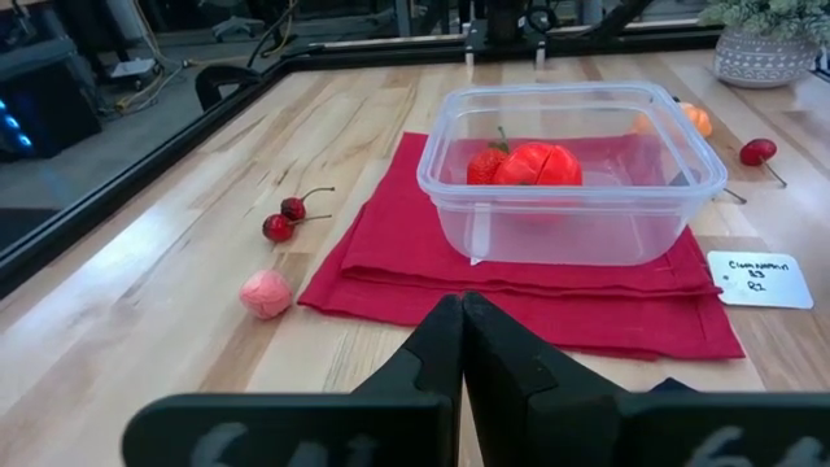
1. Is the right half of the image free of the tupperware?
no
2. If the white label card @ (759, 278) were nudged slightly to the left from the camera's view, would the white label card @ (759, 278) and the tupperware end up further apart or closer together?
closer together
